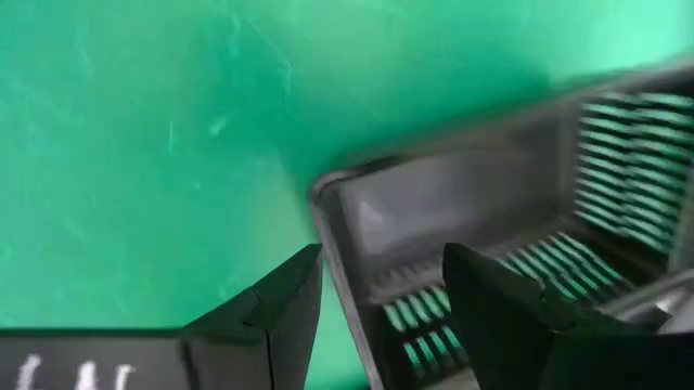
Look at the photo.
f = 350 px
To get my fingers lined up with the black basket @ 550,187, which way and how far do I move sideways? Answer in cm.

8.7 cm to the right

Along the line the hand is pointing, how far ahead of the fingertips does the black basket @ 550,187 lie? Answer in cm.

6.3 cm

